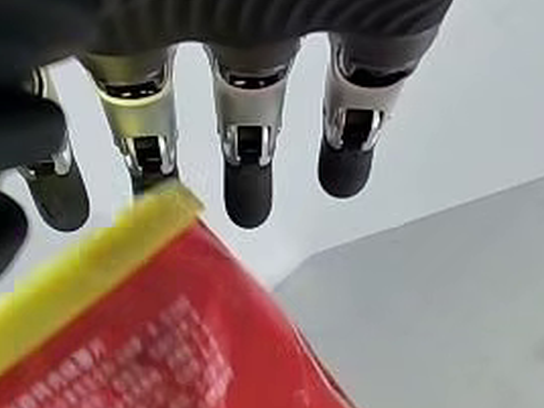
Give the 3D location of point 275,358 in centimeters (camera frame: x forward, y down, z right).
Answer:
(10.1, 2.5, 0.1)

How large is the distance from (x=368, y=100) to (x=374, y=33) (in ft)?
0.088

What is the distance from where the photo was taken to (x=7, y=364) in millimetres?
90

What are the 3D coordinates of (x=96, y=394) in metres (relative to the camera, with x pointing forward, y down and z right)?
(0.092, 0.029, -0.026)

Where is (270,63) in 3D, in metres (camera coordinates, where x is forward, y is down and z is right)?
(0.108, -0.022, 0.000)

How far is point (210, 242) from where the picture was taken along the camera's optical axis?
98 mm

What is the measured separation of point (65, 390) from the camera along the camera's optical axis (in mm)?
91

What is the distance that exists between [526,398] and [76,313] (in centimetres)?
39.8

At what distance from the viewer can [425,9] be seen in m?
0.092

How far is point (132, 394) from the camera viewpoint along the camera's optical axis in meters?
0.094

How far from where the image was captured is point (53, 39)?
2.35 inches

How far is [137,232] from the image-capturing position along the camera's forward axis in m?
0.100

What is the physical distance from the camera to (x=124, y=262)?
9.8cm

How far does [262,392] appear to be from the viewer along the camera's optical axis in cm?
10.0
